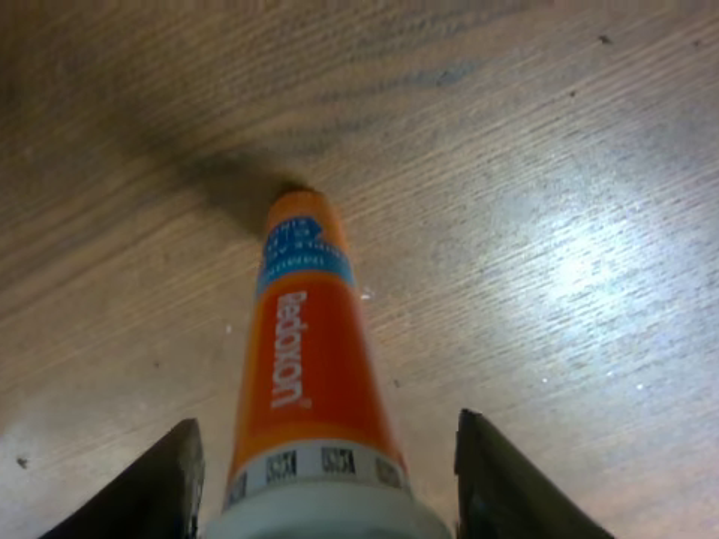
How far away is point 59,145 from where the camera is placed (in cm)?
15.5

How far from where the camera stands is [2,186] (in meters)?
0.158

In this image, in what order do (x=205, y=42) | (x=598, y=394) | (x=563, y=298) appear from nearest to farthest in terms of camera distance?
(x=205, y=42)
(x=563, y=298)
(x=598, y=394)

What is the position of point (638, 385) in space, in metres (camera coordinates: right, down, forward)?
(0.125, 0.052, 0.232)

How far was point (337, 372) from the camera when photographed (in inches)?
3.02

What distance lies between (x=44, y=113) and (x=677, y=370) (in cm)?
27.6

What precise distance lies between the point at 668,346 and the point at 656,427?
4.7cm

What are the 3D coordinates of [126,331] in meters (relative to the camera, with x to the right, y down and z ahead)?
(-0.094, 0.025, 0.188)

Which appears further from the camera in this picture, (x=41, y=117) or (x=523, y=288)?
(x=523, y=288)

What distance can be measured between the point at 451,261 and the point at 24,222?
0.525 ft

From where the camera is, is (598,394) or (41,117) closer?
(41,117)

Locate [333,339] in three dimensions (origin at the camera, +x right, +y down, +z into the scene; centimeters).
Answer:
(-0.5, 1.2, 8.5)

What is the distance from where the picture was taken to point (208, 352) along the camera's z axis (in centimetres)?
19.7

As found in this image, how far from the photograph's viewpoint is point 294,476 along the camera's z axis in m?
0.057

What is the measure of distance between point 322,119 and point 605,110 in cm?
9.8

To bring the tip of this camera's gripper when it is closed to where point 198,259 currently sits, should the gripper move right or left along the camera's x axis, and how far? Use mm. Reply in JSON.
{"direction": "left", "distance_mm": 51}

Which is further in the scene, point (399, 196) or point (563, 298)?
point (563, 298)

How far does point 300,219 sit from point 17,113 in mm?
103

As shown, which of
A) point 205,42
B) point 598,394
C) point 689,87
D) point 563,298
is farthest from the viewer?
point 598,394

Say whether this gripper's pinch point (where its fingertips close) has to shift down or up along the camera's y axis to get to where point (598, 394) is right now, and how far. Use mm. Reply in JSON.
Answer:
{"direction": "down", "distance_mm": 22}

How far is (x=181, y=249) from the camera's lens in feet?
0.579

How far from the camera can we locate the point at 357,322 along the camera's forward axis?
0.096 m

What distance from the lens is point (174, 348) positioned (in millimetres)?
194

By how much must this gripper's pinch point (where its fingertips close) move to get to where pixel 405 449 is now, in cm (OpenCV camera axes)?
(3.1, 5.1, 13.9)

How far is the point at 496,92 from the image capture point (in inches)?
6.63

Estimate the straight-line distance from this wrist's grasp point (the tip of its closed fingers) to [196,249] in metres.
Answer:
0.106

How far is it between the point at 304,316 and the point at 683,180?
0.170 metres
